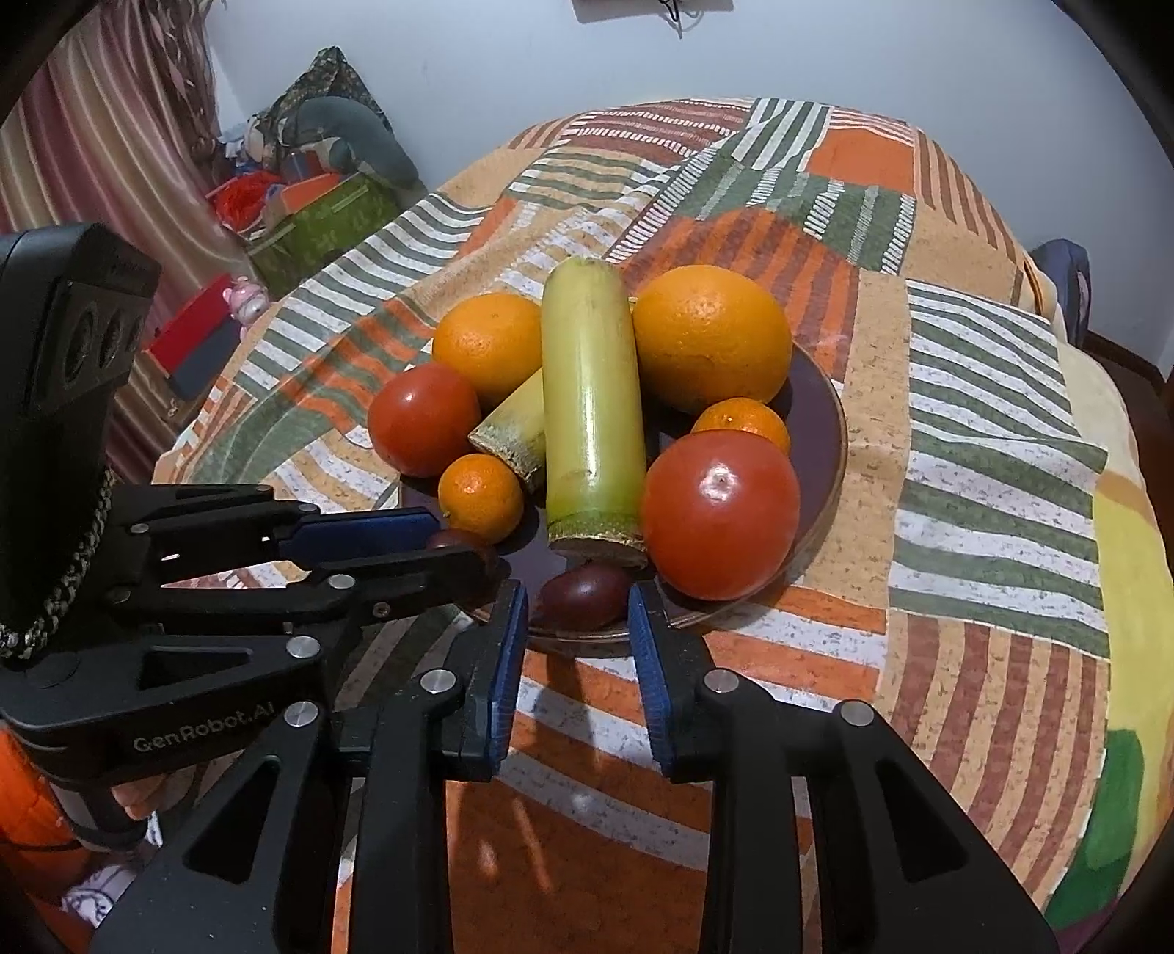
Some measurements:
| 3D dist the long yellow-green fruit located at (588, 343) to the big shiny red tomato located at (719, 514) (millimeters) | 76 |
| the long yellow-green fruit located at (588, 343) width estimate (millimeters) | 32 |
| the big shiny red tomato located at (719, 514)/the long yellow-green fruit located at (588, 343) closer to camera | big shiny red tomato |
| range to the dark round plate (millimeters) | 165 |
